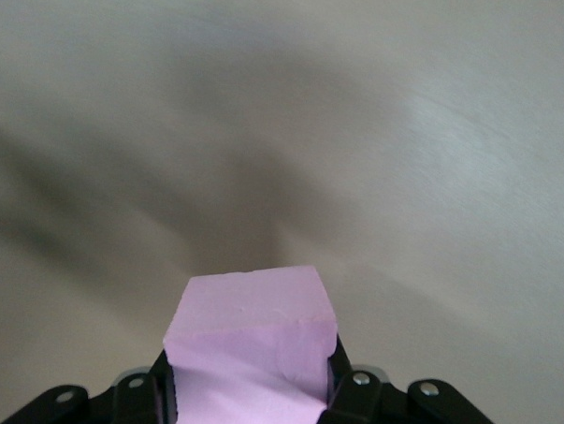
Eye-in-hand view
> Estimate the distance between the camera and the pink block at x=252, y=326. Answer in a sentence.
The camera depth at the pink block at x=252, y=326 is 129 mm.
> Can you tell how far the point at x=77, y=113 is from the camera? Answer in a sentence.
From where the picture was taken, the point at x=77, y=113 is about 251 mm away.
> How far off is the point at x=95, y=58 from the pink block at x=252, y=326? Answer in a sentence.
The segment joining the pink block at x=252, y=326 and the point at x=95, y=58 has a length of 213 mm.
> how much further back is the point at x=116, y=75 compared to the point at x=308, y=302
Answer in a sentence.
The camera's distance to the point at x=116, y=75 is greater than its distance to the point at x=308, y=302 by 98 mm.
